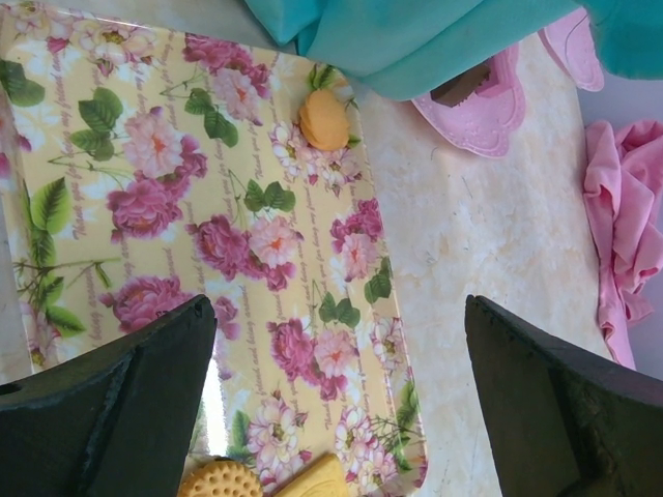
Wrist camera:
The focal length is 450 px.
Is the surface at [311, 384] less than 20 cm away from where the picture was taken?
no
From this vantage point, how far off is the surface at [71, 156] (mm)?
204 mm
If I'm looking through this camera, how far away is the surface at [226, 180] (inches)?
9.9 in
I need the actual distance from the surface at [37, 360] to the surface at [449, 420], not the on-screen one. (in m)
0.290 m
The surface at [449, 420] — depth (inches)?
13.9 in
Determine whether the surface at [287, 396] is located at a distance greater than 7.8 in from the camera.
yes
